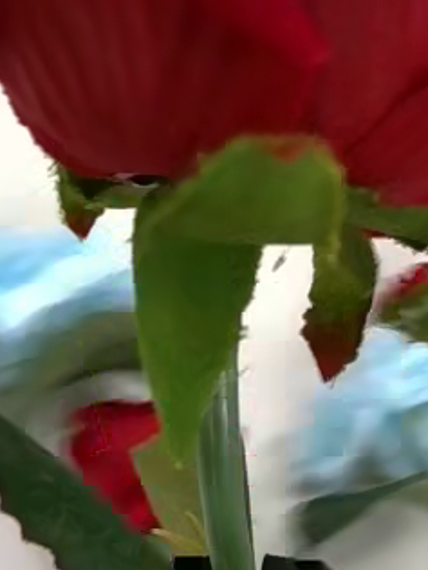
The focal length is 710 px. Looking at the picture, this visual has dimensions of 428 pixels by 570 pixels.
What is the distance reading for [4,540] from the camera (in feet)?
1.144

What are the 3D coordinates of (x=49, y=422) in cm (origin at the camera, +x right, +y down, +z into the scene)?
(-8.2, 6.9, 36.9)

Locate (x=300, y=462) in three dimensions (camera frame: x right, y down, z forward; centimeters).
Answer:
(5.1, 10.3, 41.9)

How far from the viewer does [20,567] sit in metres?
0.347

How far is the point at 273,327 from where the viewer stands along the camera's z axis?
0.483 m

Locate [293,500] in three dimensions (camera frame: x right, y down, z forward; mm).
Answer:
(48, 128, 432)

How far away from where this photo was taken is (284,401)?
46.1cm

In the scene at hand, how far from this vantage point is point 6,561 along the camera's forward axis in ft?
1.133

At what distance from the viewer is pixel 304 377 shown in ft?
1.563

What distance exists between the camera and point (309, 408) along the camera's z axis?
18.34 inches

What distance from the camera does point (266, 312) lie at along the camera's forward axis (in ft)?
1.592

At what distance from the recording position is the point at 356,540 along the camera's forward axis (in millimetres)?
443
